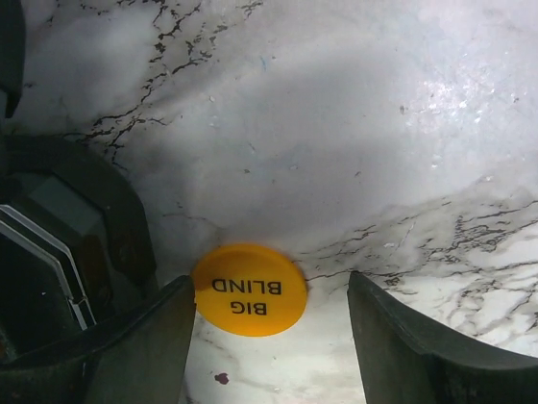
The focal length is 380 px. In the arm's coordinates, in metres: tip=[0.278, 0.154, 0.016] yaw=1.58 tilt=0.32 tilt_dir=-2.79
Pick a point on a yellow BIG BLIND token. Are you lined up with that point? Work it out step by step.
Yellow BIG BLIND token: pixel (251, 293)
Where the gripper would land: (270, 281)
Error right in the image ≈ -0.008 m
Error up in the image ≈ -0.007 m
Image right, in the arm's axes = (cos(yaw), sin(yaw)) = (cos(1.58), sin(1.58)) = (-0.009, 1.000)
Image up, in the arm's axes = (-sin(yaw), cos(yaw)) = (-1.000, -0.009)
Move = error right × image right + error up × image up = -0.008 × (-0.009, 1.000) + (-0.007) × (-1.000, -0.009) = (0.007, -0.008) m
Goal = tip + move = (0.278, 0.154) + (0.007, -0.008) = (0.285, 0.146) m
Distance to move = √(0.007² + (-0.008)²) = 0.011 m
Lined up (within 0.02 m)? 0.011 < 0.02, so yes
